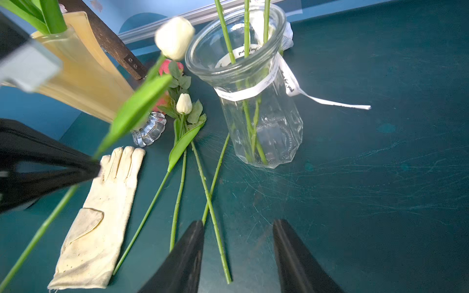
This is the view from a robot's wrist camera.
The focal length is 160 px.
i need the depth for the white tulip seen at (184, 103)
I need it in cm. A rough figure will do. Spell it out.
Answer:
Thirty-seven centimetres
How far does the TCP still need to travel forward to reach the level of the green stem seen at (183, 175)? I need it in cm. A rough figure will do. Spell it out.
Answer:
Nineteen centimetres
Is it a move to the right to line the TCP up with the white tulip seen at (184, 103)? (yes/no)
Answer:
No
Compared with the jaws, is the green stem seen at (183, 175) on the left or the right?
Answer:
Left
